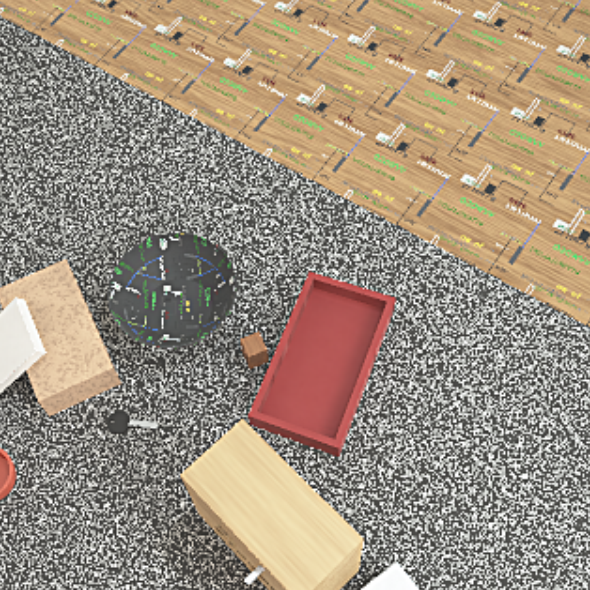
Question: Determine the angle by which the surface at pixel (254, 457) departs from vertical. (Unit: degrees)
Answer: 90

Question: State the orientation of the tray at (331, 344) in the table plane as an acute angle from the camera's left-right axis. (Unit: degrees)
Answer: 69

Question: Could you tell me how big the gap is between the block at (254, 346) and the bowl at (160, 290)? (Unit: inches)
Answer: 0.8

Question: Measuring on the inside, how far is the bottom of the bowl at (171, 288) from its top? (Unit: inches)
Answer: 1.6

